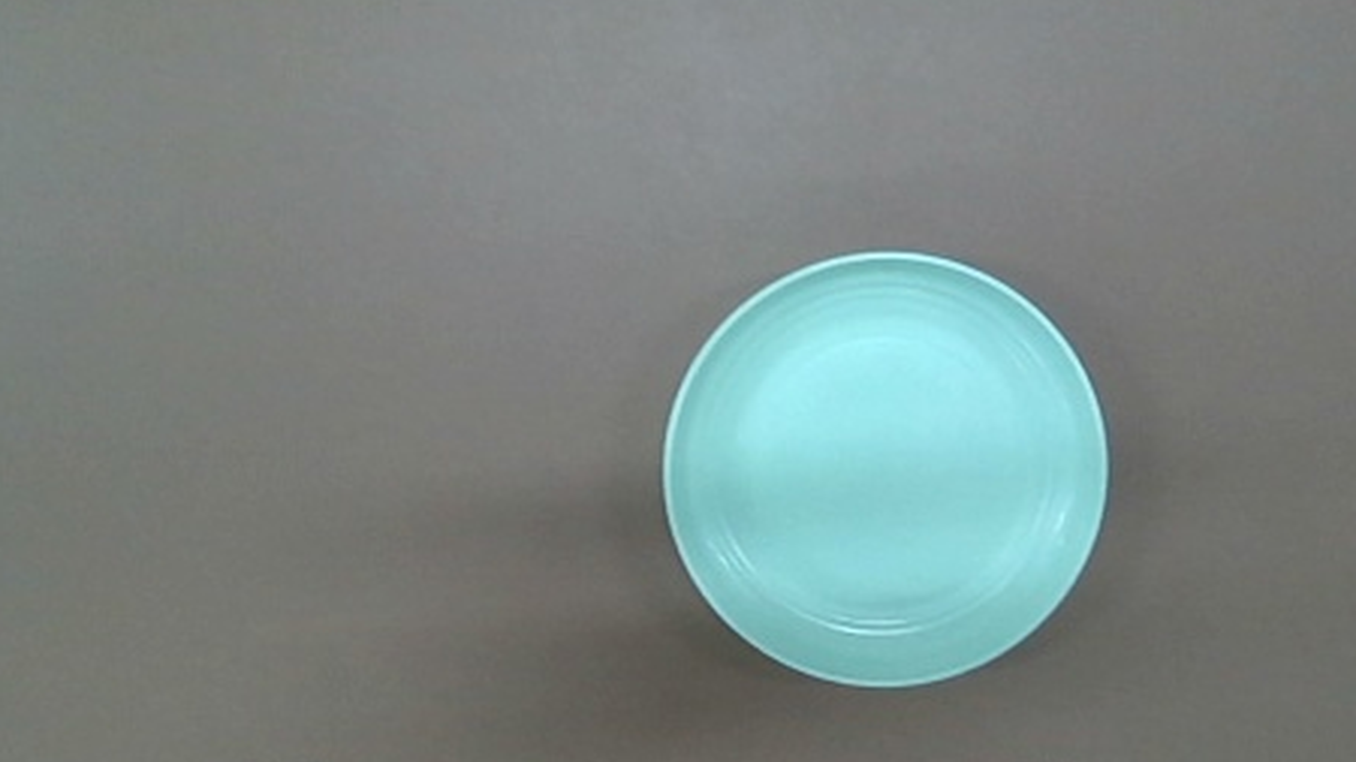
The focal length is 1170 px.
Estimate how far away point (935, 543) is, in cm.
54.4
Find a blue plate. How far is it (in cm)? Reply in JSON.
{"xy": [890, 435], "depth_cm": 54.0}
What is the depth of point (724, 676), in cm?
55.8
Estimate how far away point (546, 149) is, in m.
0.534
